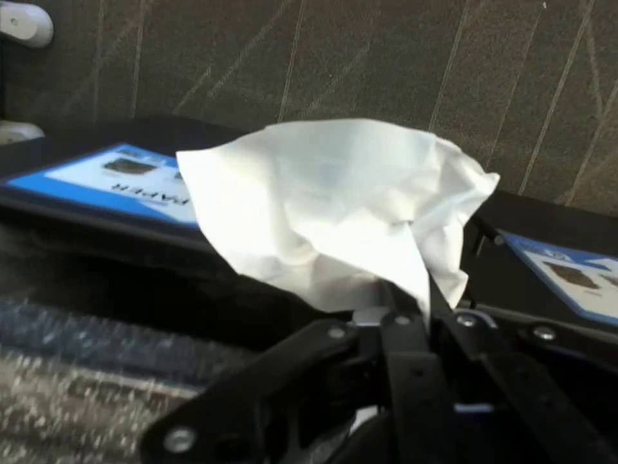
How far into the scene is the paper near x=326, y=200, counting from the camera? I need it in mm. 154
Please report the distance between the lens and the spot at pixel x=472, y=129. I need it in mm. 981
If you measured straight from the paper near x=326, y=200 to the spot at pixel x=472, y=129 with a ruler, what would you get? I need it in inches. 36.1
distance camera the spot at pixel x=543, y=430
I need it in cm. 7.7
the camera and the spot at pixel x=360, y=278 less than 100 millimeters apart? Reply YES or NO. NO
